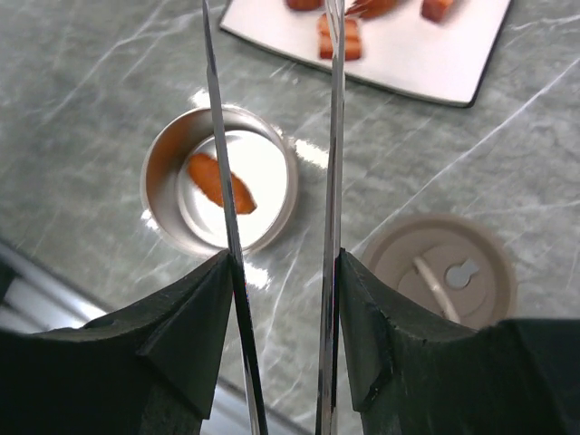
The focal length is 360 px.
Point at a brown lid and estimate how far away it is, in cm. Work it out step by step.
Pixel: (468, 260)
Edges: (387, 229), (515, 302)
Size in the image = √((515 − 387)² + (302 − 229)²) = 147 px
Real size ≈ 10.6 cm
Distance from the camera = focal length × real size ÷ size in the image = 360 × 10.6 ÷ 147 = 26.0 cm
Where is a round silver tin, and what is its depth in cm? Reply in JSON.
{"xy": [190, 221], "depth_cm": 30.3}
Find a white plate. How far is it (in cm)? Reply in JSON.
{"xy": [420, 58], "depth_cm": 27.8}
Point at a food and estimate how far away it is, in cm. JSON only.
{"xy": [202, 168], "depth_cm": 29.0}
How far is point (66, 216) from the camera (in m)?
0.331
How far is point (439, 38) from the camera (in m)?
0.278
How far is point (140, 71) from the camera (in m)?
0.327
